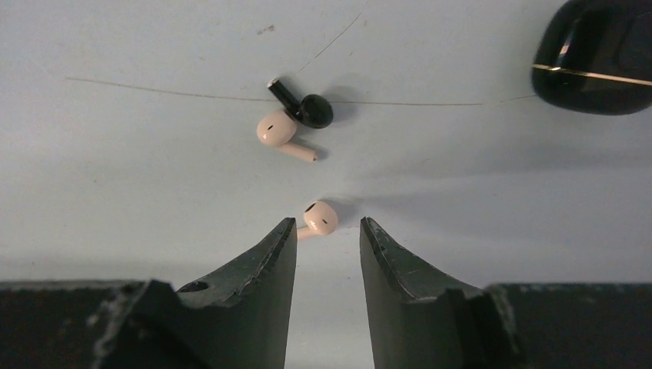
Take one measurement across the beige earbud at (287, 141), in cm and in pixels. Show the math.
Actual size ~ 2.9 cm
Edges: (264, 117), (307, 161)
Apparent size = sqrt((307 - 264)**2 + (161 - 117)**2) = 62 px
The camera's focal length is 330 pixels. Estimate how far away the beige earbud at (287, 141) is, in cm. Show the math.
Depth = focal length * actual size / apparent size = 330 * 2.9 / 62 = 15.4 cm
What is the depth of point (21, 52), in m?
0.143
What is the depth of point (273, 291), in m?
0.084
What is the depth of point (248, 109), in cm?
15.3
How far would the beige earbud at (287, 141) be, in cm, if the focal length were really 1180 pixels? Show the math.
Depth = focal length * actual size / apparent size = 1180 * 2.9 / 62 = 55.2 cm
